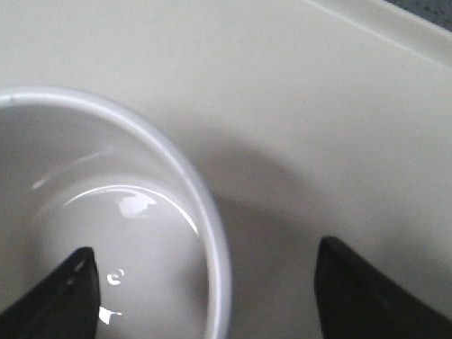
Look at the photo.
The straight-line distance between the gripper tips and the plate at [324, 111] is 9.6 cm.
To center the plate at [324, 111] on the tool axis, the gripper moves 4.8 cm to the right and 2.4 cm up.
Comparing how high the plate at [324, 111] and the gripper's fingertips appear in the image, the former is higher.
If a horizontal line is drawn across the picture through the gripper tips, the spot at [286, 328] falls below it.
